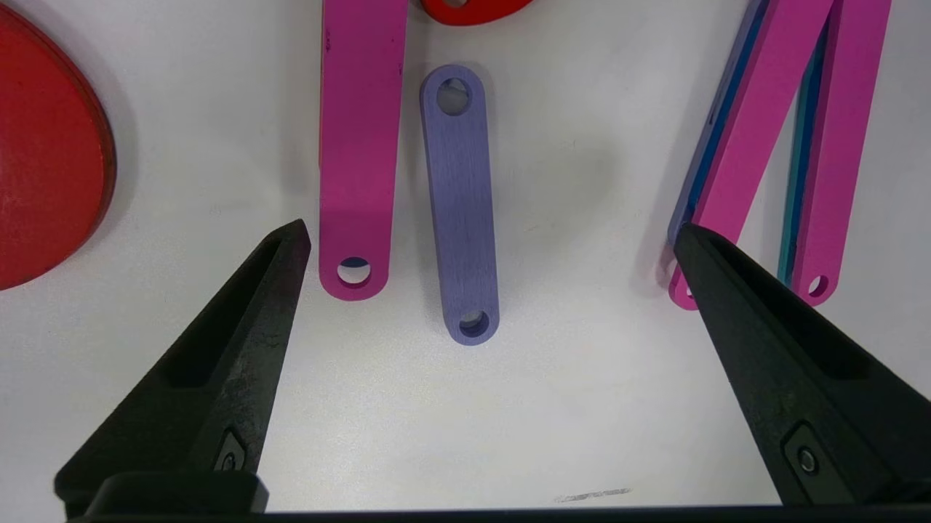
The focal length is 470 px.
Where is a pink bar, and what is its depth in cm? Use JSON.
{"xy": [360, 146], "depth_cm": 12.2}
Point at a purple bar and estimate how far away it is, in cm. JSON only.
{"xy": [460, 203], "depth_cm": 14.0}
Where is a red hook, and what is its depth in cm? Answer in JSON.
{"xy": [44, 174], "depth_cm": 11.0}
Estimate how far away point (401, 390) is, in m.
0.16
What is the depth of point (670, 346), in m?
0.19
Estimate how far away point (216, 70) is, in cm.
11.8
